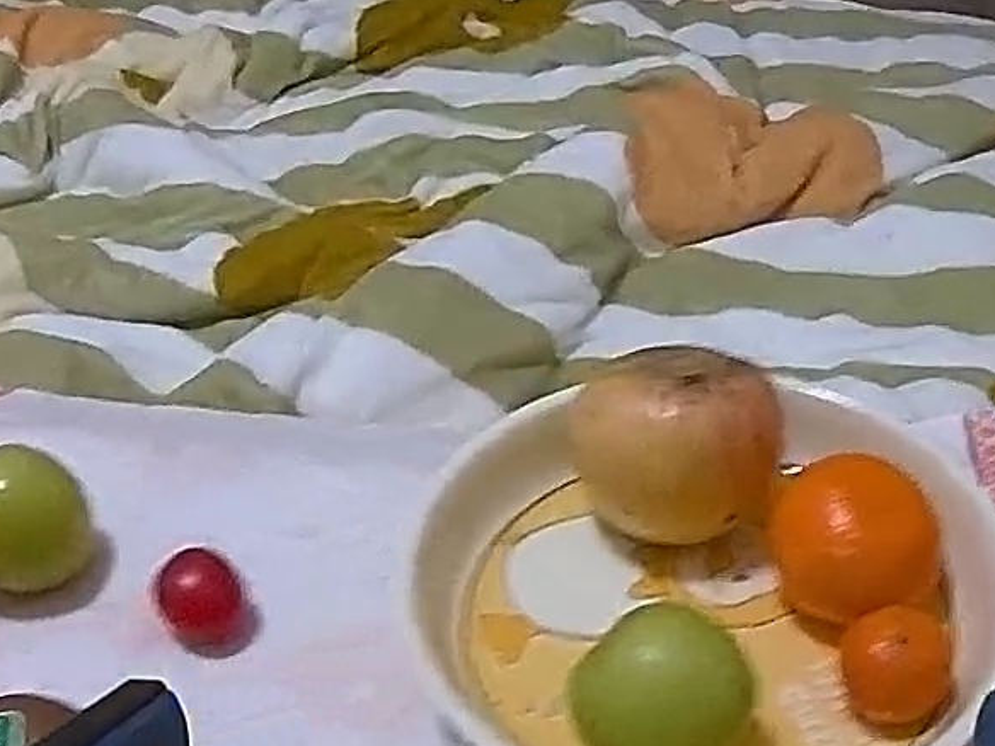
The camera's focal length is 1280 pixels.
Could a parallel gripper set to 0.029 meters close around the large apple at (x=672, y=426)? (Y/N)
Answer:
N.
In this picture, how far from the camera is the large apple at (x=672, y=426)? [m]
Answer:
0.410 meters.
